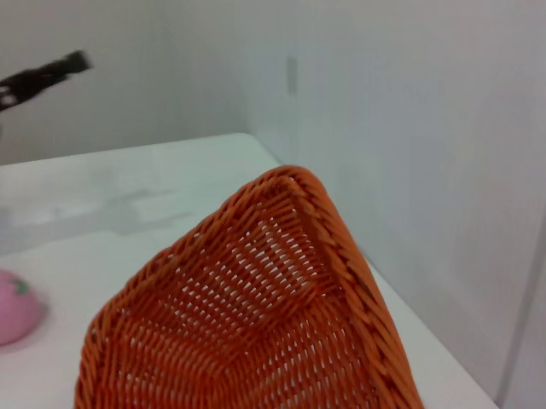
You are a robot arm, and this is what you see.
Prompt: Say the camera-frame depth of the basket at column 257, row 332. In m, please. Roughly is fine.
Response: Approx. 0.41 metres

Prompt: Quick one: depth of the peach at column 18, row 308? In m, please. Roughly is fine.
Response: Approx. 0.41 metres

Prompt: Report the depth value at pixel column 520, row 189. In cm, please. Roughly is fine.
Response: Approx. 33 centimetres

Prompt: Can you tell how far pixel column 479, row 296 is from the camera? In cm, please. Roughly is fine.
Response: Approx. 39 centimetres

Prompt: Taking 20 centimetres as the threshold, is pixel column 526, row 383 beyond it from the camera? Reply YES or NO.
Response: YES

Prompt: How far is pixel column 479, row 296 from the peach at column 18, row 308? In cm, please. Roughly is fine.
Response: Approx. 36 centimetres

